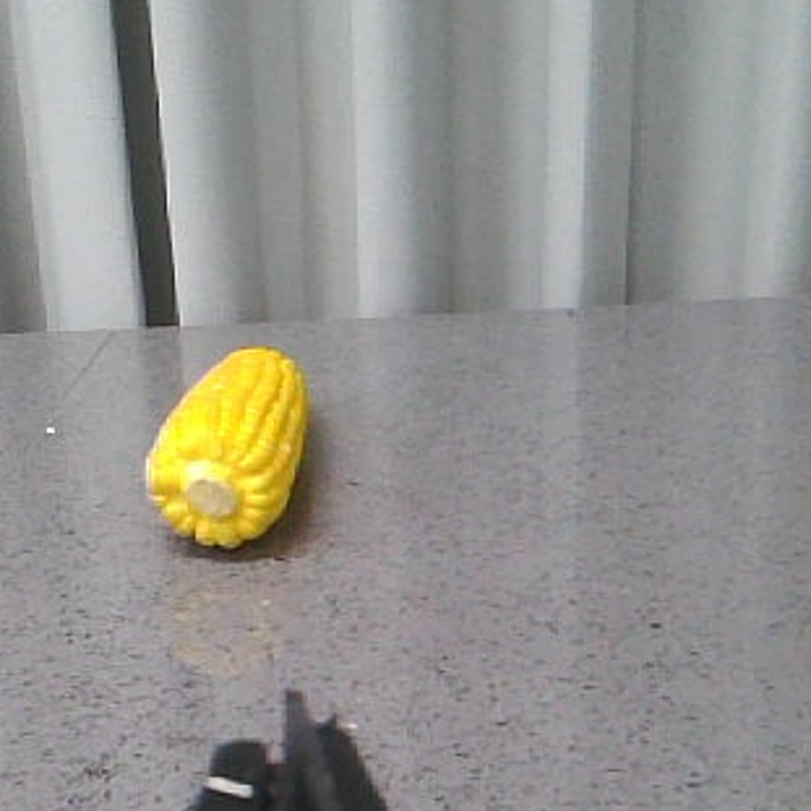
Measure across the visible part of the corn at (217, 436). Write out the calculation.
True size ≈ 5.2 cm
Edges: (171, 413), (297, 476)
Size in pixels = √((297 - 171)² + (476 - 413)²) = 141 px
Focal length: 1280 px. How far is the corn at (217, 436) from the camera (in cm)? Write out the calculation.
Depth = focal length × true size / size in pixels = 1280 × 5.2 / 141 = 47.2 cm
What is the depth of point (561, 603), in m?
0.396
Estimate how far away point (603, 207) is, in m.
0.741
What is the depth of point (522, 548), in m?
0.438
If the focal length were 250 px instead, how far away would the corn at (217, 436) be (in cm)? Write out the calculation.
Depth = focal length × true size / size in pixels = 250 × 5.2 / 141 = 9.2 cm
